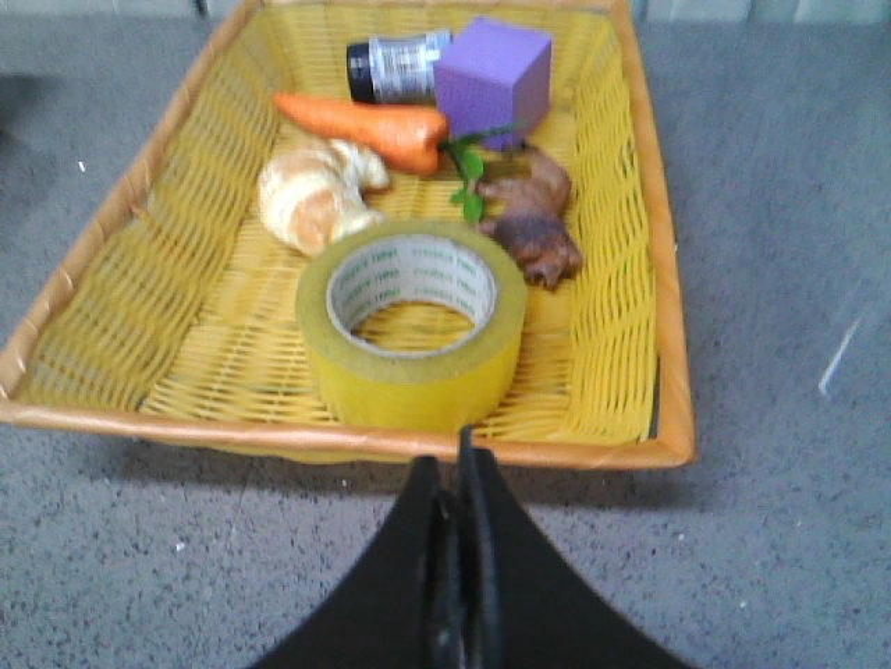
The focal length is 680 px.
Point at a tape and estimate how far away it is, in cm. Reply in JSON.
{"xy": [443, 389], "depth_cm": 29.4}
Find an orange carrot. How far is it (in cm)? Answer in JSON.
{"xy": [404, 133], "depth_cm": 44.9}
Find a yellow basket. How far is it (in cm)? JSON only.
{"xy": [159, 335], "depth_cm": 35.5}
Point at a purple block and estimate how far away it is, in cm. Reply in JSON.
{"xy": [493, 73], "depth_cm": 44.3}
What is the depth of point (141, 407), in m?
0.34
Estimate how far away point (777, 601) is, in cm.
28.4
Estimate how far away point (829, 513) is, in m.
0.31
